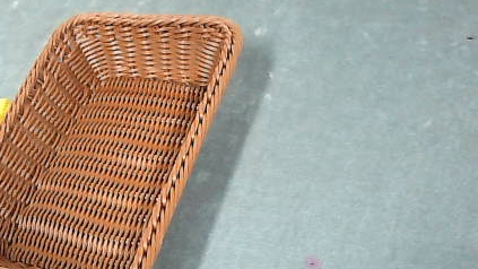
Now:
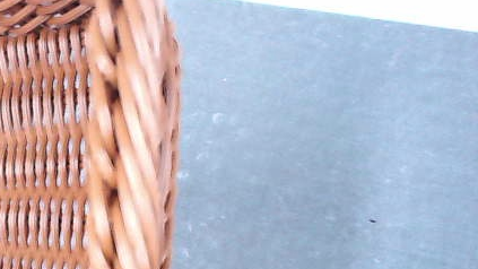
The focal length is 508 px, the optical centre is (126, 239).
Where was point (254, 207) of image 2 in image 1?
[336, 46]
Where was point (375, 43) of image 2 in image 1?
out of view
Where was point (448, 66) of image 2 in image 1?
out of view
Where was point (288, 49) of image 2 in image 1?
out of view
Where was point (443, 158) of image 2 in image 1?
out of view
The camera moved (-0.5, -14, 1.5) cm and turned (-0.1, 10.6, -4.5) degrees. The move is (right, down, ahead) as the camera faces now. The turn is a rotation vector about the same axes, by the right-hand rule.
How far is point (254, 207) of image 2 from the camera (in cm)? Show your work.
Match in image 1: (336, 46)
Lens distortion: small
Without the rotation = (336, 46) rotated by (0.1, -10.6, 4.5) degrees = (246, 69)
Disparity in y = 69 - 207 = -138 px
Pixels from centre = 69 - 239 = -170 px
Depth = (focal length × move down - pixels from centre × move ahead) / disparity = (508 × (-14) - (-170) × 1.5) / (-138) = (-7112 - (-255)) / (-138) = -6857 / (-138) = 49.7 cm
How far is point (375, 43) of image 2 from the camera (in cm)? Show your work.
Match in image 1: out of view, so can't triangulate
Depth ≈ 59.2 cm
